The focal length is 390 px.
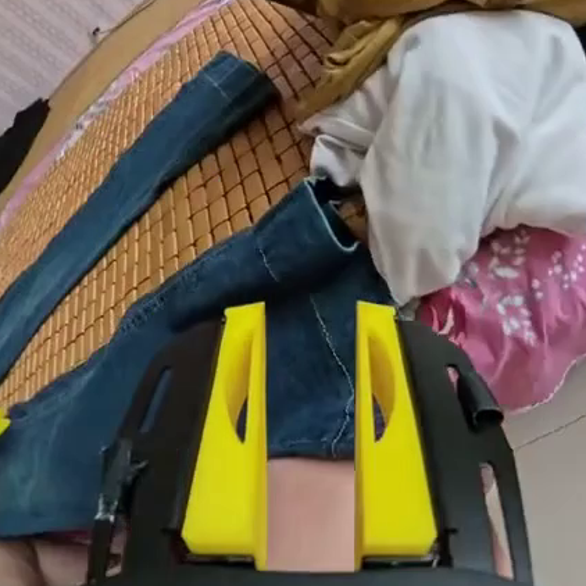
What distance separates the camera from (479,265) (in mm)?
245

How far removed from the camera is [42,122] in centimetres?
147.2

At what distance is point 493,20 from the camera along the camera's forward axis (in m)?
0.210

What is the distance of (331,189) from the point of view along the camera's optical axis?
12.54 inches

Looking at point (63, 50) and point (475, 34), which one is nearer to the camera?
point (475, 34)

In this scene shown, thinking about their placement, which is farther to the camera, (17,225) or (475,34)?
(17,225)

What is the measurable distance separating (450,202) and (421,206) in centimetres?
1.8

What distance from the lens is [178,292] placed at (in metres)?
0.357

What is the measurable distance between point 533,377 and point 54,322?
2.110 ft

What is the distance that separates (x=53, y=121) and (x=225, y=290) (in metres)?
1.546

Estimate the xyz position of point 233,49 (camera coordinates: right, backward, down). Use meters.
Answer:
(-0.108, -0.613, -0.431)

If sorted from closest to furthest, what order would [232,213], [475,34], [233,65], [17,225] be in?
[475,34] < [232,213] < [233,65] < [17,225]

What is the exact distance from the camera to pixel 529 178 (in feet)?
0.662

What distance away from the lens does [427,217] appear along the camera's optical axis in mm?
223

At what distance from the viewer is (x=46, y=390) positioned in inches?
19.66

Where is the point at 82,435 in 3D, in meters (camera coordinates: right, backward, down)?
(-0.251, -0.406, 0.165)

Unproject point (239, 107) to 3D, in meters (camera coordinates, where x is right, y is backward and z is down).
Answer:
(-0.072, -0.478, -0.243)

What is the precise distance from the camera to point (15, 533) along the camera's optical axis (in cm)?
45.1

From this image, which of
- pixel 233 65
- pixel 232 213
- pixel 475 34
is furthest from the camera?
pixel 233 65

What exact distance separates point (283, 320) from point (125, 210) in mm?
375

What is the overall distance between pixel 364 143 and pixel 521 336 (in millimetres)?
188

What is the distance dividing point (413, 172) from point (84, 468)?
0.461m

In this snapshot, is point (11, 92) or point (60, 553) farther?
point (11, 92)
